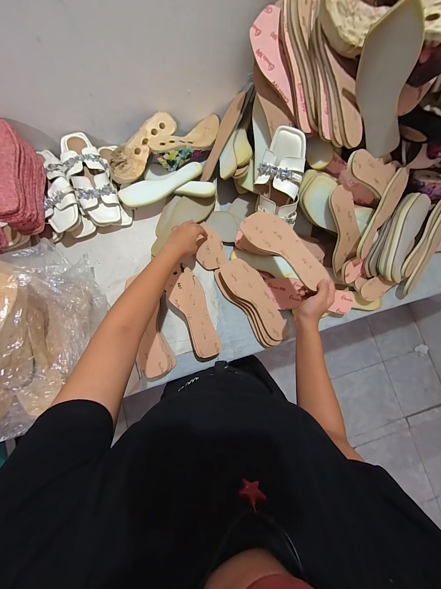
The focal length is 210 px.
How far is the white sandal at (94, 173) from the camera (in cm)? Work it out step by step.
Edges: (71, 133), (108, 225)
True span ≈ 26.2 cm
Span in pixels = √((108 - 71)² + (225 - 133)²) = 99 px
Distance from the camera = focal length × true span / span in pixels = 210 × 26.2 / 99 = 55.6 cm
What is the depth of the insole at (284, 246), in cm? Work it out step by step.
Edges: (248, 216), (328, 280)
True span ≈ 22.5 cm
Span in pixels = √((328 - 248)² + (280 - 216)²) = 102 px
Distance from the camera = focal length × true span / span in pixels = 210 × 22.5 / 102 = 46.3 cm
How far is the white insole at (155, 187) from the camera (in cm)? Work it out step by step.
Edges: (119, 199), (201, 169)
True span ≈ 24.2 cm
Span in pixels = √((201 - 119)² + (199 - 169)²) = 87 px
Distance from the camera = focal length × true span / span in pixels = 210 × 24.2 / 87 = 58.4 cm
